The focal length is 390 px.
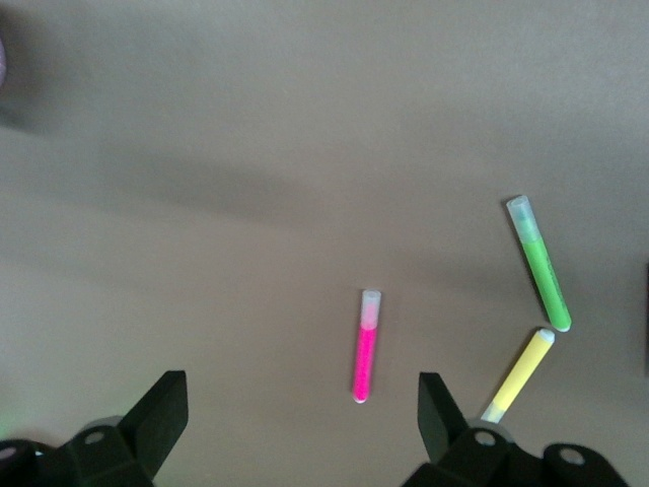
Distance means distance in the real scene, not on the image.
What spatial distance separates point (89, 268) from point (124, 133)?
14.7cm

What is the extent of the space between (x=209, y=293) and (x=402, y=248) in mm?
188

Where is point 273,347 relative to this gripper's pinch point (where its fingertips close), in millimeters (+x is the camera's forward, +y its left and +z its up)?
(236, 45, -39)

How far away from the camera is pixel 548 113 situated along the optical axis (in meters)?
0.273

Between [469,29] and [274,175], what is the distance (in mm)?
172

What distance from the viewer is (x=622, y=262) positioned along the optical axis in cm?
31.5

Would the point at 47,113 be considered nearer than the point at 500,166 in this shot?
No

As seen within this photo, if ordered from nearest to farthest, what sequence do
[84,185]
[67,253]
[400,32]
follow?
[400,32]
[84,185]
[67,253]

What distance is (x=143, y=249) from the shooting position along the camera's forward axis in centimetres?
36.5

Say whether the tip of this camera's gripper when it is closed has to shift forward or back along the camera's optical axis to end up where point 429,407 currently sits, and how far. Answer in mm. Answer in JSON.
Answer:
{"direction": "back", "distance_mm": 31}

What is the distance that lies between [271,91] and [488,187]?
0.589ft

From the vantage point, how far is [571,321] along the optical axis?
0.344 metres

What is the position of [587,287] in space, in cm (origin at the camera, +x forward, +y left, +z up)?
(32.8, -21.9, -3.4)

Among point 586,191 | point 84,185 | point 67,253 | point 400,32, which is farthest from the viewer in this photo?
point 67,253

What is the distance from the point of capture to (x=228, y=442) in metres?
0.477

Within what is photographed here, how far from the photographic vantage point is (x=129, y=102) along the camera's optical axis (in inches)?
12.03

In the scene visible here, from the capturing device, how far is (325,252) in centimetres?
34.4

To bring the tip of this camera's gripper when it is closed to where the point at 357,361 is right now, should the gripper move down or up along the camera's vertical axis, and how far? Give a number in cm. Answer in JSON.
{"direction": "down", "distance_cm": 5.1}

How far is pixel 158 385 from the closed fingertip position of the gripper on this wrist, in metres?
0.058

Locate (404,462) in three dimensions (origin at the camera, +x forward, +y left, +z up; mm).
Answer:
(454, -89, -249)

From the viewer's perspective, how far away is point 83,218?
35.8cm

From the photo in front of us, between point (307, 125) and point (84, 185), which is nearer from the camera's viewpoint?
point (307, 125)

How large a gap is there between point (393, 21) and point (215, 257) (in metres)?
0.238

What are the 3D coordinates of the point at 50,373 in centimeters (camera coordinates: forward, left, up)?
(46.0, 32.7, -14.9)

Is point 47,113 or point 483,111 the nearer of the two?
point 483,111

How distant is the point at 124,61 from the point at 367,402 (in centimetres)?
38.3

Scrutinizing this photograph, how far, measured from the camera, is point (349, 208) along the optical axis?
0.323 meters
